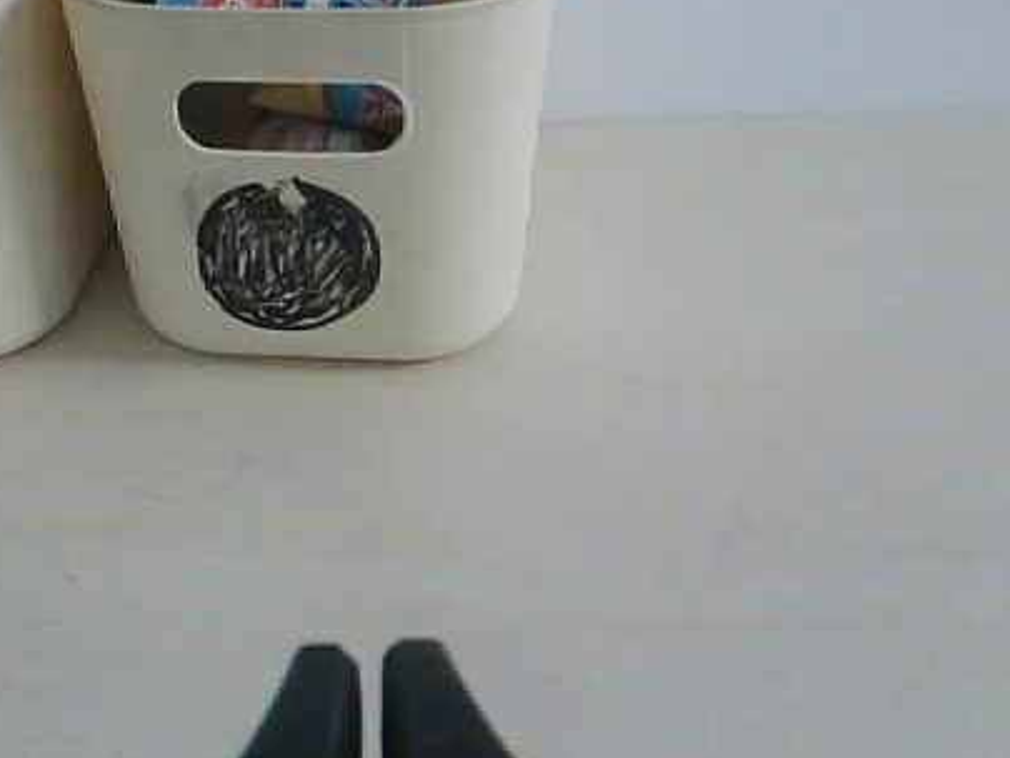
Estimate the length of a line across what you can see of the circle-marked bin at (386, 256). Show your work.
Real span ≈ 15.5 cm
Opposite edges: (91, 105), (538, 105)
Span in pixels = 538 − 91 = 447 px
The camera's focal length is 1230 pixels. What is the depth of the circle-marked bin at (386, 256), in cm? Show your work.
Depth = focal length × real span ÷ span in pixels = 1230 × 15.5 ÷ 447 = 42.7 cm
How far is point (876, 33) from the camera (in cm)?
63.1
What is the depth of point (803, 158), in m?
0.620
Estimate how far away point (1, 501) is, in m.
0.419
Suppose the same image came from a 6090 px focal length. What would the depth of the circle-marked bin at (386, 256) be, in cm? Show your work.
Depth = focal length × real span ÷ span in pixels = 6090 × 15.5 ÷ 447 = 211.2 cm
